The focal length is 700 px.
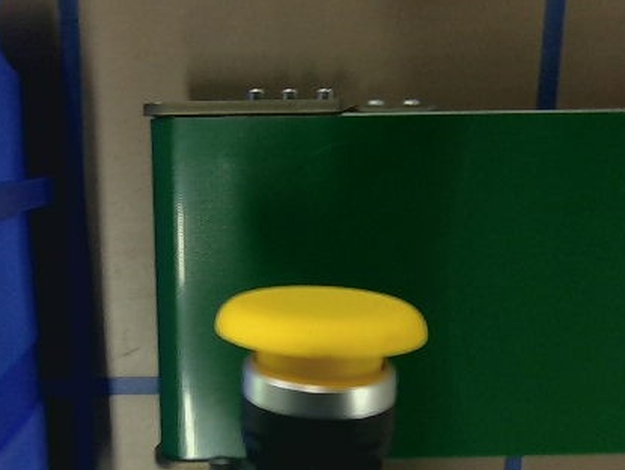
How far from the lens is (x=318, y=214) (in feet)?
0.97

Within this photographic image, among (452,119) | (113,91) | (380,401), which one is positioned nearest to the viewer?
(380,401)

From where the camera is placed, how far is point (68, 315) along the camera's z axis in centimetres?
36.2

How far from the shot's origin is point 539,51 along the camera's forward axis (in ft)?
1.19

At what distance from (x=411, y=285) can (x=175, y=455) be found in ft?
0.42

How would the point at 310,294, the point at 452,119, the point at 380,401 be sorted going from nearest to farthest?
the point at 380,401
the point at 310,294
the point at 452,119

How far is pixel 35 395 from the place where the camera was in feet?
1.16

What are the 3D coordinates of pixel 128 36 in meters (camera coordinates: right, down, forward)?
(-0.091, -0.097, 0.345)

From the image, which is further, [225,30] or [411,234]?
[225,30]

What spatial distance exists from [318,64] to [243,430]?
0.24m

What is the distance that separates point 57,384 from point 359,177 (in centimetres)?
20.1

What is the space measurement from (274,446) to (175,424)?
181 millimetres

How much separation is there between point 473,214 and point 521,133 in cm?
3.8

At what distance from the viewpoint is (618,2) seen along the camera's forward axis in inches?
14.27

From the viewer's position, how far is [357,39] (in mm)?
354

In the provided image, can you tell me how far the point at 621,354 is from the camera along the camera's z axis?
0.32 metres

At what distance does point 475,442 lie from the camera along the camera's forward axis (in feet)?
1.03

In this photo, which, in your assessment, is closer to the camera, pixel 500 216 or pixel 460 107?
pixel 500 216

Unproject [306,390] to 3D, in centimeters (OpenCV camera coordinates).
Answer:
(-0.1, 3.1, 13.6)

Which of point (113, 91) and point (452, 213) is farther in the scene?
point (113, 91)

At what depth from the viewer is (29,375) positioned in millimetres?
342

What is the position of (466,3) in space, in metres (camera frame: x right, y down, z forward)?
(0.075, -0.113, 0.356)

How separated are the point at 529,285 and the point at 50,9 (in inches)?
10.23
